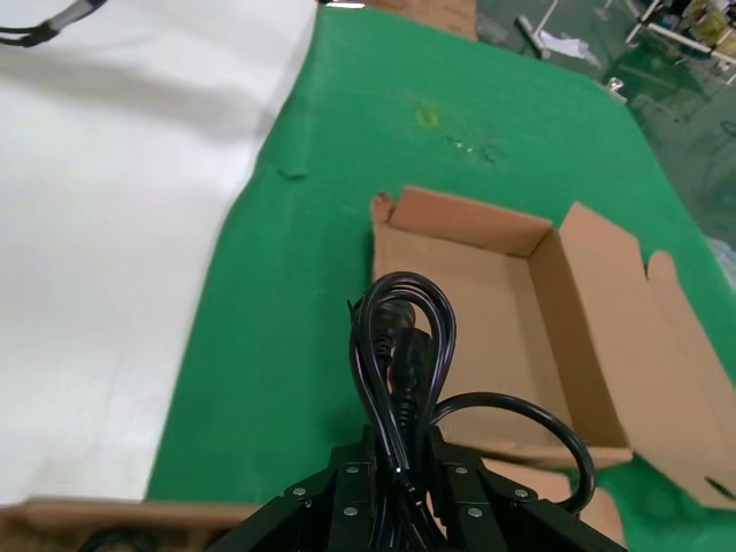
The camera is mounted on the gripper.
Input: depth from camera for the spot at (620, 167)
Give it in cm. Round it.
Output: From the lens, the spot at (620, 167) is about 72cm away.
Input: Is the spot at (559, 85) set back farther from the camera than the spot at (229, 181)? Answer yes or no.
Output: Yes.
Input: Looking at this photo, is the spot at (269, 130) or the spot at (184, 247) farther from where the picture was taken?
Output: Between the spot at (269, 130) and the spot at (184, 247), the more distant from the lens is the spot at (269, 130).
